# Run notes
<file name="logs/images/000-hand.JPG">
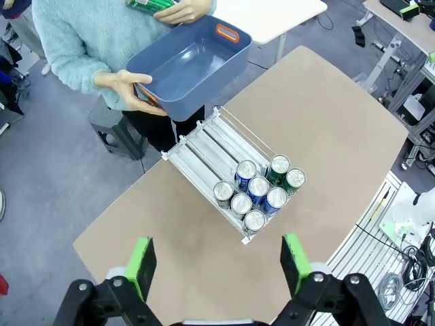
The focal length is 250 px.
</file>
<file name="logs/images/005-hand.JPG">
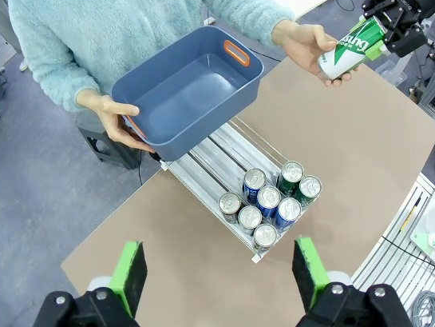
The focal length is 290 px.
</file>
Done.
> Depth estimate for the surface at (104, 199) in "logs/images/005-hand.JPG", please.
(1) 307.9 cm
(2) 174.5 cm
(2) 174.5 cm
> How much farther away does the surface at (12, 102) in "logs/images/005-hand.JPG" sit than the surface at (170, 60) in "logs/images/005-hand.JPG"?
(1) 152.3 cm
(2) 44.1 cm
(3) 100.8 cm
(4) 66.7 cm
(1) 152.3 cm
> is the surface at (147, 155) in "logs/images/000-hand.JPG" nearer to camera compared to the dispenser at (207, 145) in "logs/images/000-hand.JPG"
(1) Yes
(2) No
(2) No
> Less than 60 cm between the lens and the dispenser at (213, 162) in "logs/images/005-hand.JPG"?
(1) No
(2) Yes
(1) No
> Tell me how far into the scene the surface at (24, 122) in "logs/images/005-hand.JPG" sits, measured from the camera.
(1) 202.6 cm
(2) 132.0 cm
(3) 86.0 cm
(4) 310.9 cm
(1) 202.6 cm
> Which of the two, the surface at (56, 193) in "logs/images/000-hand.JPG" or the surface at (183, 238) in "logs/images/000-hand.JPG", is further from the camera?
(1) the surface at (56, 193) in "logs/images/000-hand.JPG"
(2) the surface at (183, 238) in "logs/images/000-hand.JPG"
(1) the surface at (56, 193) in "logs/images/000-hand.JPG"
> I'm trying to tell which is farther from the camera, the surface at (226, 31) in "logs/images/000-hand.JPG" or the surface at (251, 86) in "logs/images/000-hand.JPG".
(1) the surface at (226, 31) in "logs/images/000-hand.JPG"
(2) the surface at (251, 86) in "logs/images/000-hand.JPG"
(2) the surface at (251, 86) in "logs/images/000-hand.JPG"
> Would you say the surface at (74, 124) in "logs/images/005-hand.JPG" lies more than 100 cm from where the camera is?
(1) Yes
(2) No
(1) Yes
